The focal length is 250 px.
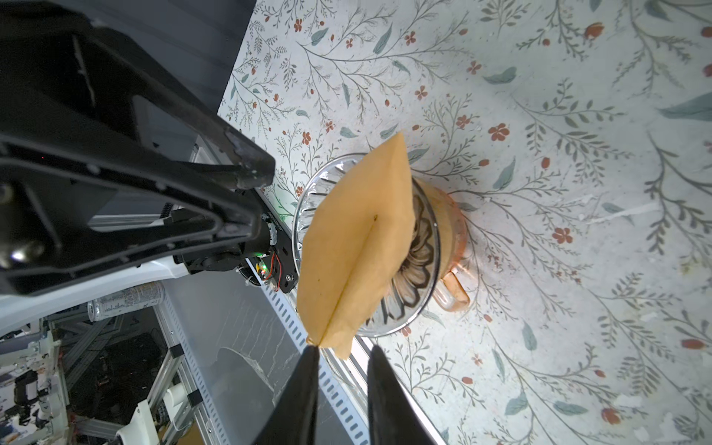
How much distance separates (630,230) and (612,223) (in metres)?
0.012

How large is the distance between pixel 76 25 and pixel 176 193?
0.243 feet

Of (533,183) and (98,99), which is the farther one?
(533,183)

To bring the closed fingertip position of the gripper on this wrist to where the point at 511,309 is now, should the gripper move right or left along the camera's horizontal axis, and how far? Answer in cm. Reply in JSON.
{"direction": "right", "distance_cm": 16.6}

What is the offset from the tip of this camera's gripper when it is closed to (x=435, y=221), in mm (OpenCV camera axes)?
(50, -48, 38)

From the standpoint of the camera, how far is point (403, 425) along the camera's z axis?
5.9 cm

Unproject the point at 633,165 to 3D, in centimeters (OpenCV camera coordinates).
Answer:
(22.8, -3.8, 19.6)

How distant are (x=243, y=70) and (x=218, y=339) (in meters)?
0.525

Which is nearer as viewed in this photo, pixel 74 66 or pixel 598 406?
pixel 74 66

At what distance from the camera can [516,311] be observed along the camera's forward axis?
24.3 cm

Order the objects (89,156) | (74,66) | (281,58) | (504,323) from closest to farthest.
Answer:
(89,156)
(74,66)
(504,323)
(281,58)

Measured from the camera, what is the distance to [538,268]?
23.2 cm

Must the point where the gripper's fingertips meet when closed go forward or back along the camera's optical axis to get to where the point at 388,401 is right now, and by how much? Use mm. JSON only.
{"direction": "back", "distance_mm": 28}

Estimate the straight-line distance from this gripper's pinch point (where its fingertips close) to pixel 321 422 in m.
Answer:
0.387

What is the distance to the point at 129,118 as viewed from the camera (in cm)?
10.4

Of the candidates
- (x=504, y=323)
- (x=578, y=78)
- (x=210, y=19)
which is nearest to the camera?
(x=578, y=78)

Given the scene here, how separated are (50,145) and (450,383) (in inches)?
13.74

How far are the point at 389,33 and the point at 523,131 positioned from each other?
0.620 ft

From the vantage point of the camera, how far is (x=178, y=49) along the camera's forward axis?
452 millimetres

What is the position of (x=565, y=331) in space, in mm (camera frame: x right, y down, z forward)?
(199, 96, 223)

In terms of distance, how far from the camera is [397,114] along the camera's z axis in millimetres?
303

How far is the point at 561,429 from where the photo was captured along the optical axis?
22.7cm

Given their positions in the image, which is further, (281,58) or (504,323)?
(281,58)

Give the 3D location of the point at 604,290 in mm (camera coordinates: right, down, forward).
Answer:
(218, 57, 208)

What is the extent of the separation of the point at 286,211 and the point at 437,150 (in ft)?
0.823

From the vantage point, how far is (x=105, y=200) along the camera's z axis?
0.349 ft

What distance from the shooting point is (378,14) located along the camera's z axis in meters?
0.312
